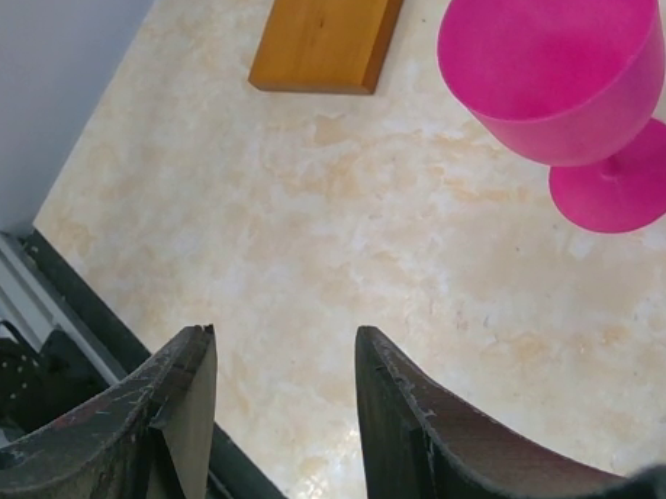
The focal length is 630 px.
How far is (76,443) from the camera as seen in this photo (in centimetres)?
7.7

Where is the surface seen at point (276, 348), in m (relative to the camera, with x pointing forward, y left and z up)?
(0.474, 0.044, -0.075)

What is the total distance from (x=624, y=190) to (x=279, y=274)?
0.249m

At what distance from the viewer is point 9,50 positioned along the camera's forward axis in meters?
0.657

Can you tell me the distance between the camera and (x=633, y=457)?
33.4 cm

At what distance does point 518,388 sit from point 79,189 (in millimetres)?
511

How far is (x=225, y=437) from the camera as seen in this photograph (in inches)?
18.89

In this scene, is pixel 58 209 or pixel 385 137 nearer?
pixel 385 137

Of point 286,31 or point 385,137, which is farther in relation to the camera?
point 286,31

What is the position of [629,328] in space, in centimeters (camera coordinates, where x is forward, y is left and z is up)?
(35.2, -16.2, -4.4)

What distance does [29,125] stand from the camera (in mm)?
708

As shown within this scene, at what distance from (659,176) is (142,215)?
0.439 meters

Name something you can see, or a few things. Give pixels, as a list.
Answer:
- pink glass [568, 60]

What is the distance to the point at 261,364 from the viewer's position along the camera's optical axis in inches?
18.81

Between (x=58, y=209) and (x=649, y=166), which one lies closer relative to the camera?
(x=649, y=166)

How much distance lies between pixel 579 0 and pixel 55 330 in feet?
1.783

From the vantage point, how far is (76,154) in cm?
69.3

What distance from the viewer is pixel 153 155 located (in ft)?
2.030
